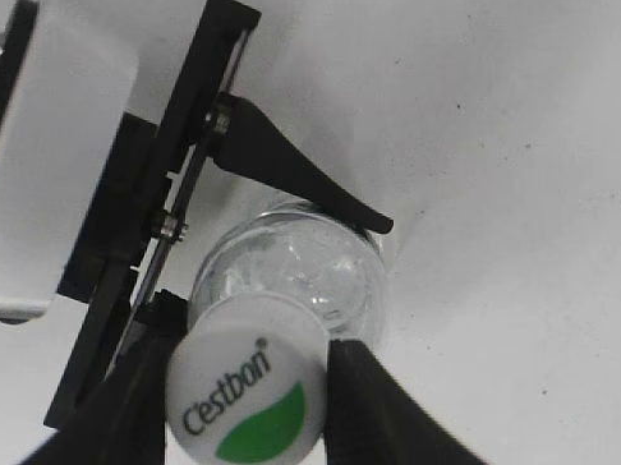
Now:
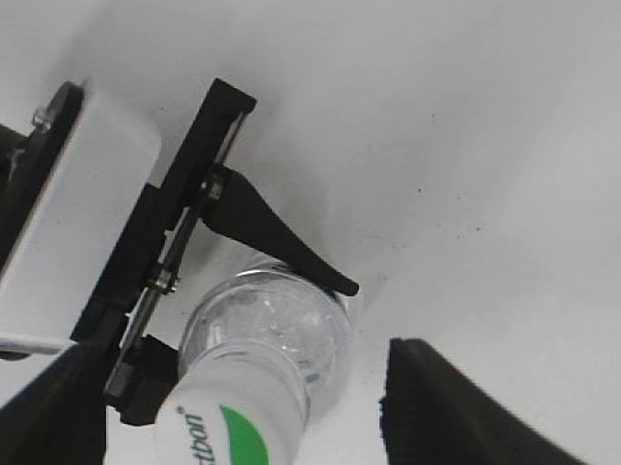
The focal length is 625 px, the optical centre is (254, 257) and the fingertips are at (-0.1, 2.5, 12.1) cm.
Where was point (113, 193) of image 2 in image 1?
[88, 125]
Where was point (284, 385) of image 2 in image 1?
[305, 337]
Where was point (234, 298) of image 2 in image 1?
[251, 243]
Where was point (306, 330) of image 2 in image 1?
[335, 276]
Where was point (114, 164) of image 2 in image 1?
[81, 92]
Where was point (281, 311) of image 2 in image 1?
[307, 256]
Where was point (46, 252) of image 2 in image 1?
[13, 200]
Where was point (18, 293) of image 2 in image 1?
out of view
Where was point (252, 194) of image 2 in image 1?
[264, 124]
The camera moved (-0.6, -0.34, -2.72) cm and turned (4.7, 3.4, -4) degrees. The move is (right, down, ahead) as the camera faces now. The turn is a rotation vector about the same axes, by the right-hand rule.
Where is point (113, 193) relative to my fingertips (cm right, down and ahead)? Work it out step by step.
Same point in image 1: (88, 125)
Lens distortion: small
Corrected for the turn = (88, 125) rotated by (-4.7, -3.4, 4) degrees = (58, 163)
Disparity in x = 58 - 113 = -55 px
Pixels from centre = 58 - 254 = -196 px
Depth = (focal length * move right - pixels from centre * move ahead) / disparity = (625 * (-0.6) - (-196) * (-2.72)) / (-55) = (-375 - 533.12) / (-55) = -908.12 / (-55) = 16.5 cm
Right of the camera = (x - centre x) * depth / focal length = (113 - 254) * 16.5 / 625 = -3.7 cm
Down from the camera = (y - centre y) * depth / focal length = (193 - 257) * 16.5 / 625 = -1.7 cm
From the fingertips = (right, down, depth) - fingertips = (-3.7, -1.7, 16.5) - (-0.1, 2.5, 12.1) = (-3.6, -4.2, 4.4) cm
Is that point where the fingertips would close? no
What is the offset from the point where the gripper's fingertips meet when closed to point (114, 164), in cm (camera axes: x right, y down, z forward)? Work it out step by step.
Same point in image 1: (81, 92)
Lens distortion: small
Corrected for the turn = (81, 92) rotated by (-4.7, -3.4, 4) degrees = (54, 131)
Disparity in x = 54 - 114 = -60 px
Pixels from centre = 54 - 254 = -200 px
Depth = (focal length * move right - pixels from centre * move ahead) / disparity = (625 * (-0.6) - (-200) * (-2.72)) / (-60) = (-375 - 544) / (-60) = -919 / (-60) = 15.3 cm
Right of the camera = (x - centre x) * depth / focal length = (114 - 254) * 15.3 / 625 = -3.4 cm
Down from the camera = (y - centre y) * depth / focal length = (164 - 257) * 15.3 / 625 = -2.3 cm
From the fingertips = (right, down, depth) - fingertips = (-3.4, -2.3, 15.3) - (-0.1, 2.5, 12.1) = (-3.3, -4.8, 3.2) cm
Is that point where the fingertips would close? no
